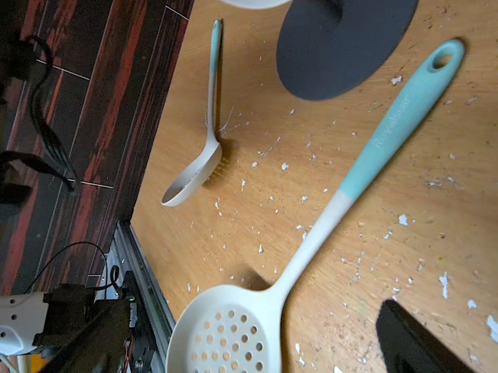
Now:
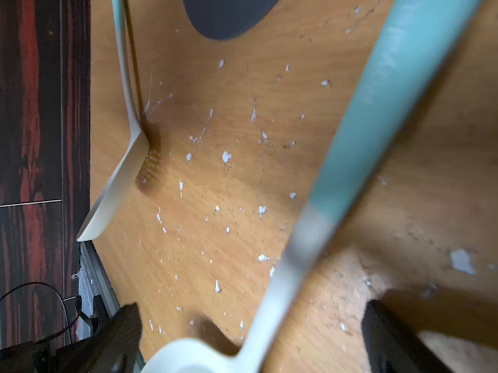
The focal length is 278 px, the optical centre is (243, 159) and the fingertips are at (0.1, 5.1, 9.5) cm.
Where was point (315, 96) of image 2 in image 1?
[347, 139]
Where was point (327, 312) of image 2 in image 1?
[339, 253]
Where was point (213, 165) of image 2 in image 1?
[273, 170]
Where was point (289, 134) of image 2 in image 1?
[329, 157]
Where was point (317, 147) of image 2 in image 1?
[345, 165]
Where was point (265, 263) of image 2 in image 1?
[301, 230]
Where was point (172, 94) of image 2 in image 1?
[249, 123]
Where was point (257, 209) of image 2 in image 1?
[301, 198]
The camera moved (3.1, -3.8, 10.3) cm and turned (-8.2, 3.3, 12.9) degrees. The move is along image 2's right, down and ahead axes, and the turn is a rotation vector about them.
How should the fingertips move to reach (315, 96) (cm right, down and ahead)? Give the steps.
Match in image 1: (347, 139)
Lens distortion: small, but non-square pixels can throw off triangulation
Estimated depth ≈ 11.4 cm
Right of the camera ≈ 2.9 cm
Down from the camera ≈ -2.4 cm
From the fingertips = (right, down, depth) - fingertips = (2.9, -2.4, 11.4) - (0.1, 5.1, 9.5) = (2.8, -7.5, 1.9) cm
Between the fingers? no
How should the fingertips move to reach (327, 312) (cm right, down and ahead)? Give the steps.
Match in image 1: (339, 253)
Lens distortion: small
With the camera's turn undone = (339, 253) rotated by (8.2, -3.3, -12.9) degrees = (332, 189)
Disparity in y = 189 - 312 = -123 px
Pixels from centre = 189 - 159 = 30 px
Depth = (focal length * move down - pixels from centre * move ahead) / disparity = (278 * (-3.8) - 30 * 10.3) / (-123) = (-1056.4 - 309) / (-123) = -1365.4 / (-123) = 11.1 cm
Right of the camera ≈ 3.4 cm
Down from the camera ≈ 5.7 cm
From the fingertips = (right, down, depth) - fingertips = (3.4, 5.7, 11.1) - (0.1, 5.1, 9.5) = (3.3, 0.6, 1.6) cm
Between the fingers? maybe
